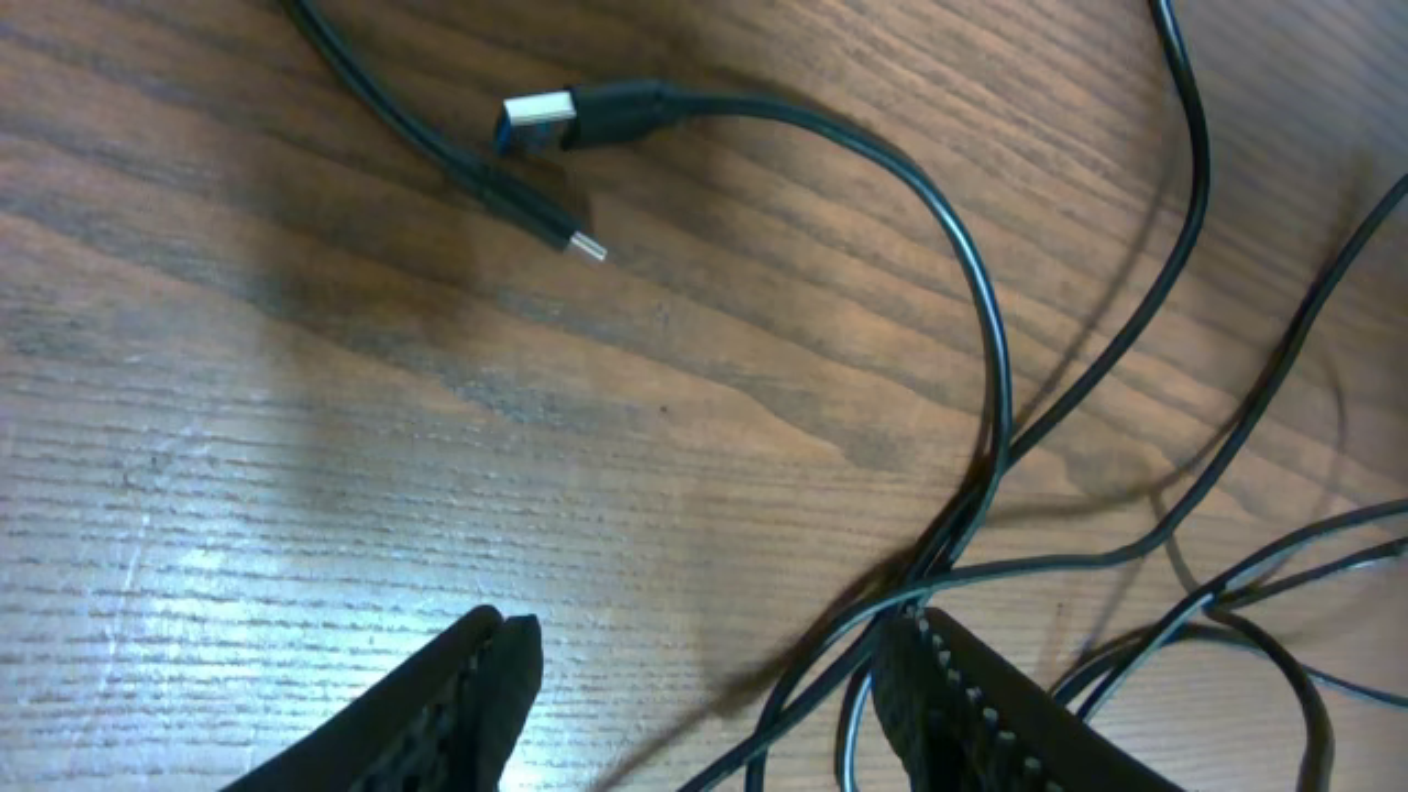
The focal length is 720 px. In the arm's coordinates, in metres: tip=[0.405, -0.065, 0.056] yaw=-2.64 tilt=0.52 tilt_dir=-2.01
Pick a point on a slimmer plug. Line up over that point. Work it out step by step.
Slimmer plug: pixel (577, 243)
Where the gripper would land: (576, 510)
Error right in the picture: about 0.001 m
Error up in the picture: about 0.055 m
Picture right, in the arm's axes = (cos(yaw), sin(yaw)) = (cos(-2.64), sin(-2.64)) = (-0.877, -0.481)
Picture up, in the arm's axes = (-sin(yaw), cos(yaw)) = (0.481, -0.877)
Move = error right * picture right + error up * picture up = 0.001 * (-0.877, -0.481) + 0.055 * (0.481, -0.877) = (0.026, -0.049) m
Target = tip + move = (0.405, -0.065) + (0.026, -0.049) = (0.431, -0.114) m
Length of the move = sqrt(0.026^2 + (-0.049)^2) = 0.055 m
Lined up to begin with (within 0.02 m)? 0.055 >= 0.02, so no
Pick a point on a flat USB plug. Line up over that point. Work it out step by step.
Flat USB plug: pixel (551, 111)
Where the gripper would land: (576, 510)
Error right in the picture: about -0.007 m
Error up in the picture: about 0.078 m
Picture right, in the arm's axes = (cos(yaw), sin(yaw)) = (cos(-2.64), sin(-2.64)) = (-0.877, -0.481)
Picture up, in the arm's axes = (-sin(yaw), cos(yaw)) = (0.481, -0.877)
Move = error right * picture right + error up * picture up = -0.007 * (-0.877, -0.481) + 0.078 * (0.481, -0.877) = (0.044, -0.065) m
Target = tip + move = (0.405, -0.065) + (0.044, -0.065) = (0.449, -0.130) m
Length of the move = sqrt(0.044^2 + (-0.065)^2) = 0.078 m
Lined up to begin with (within 0.02 m)? 0.078 >= 0.02, so no
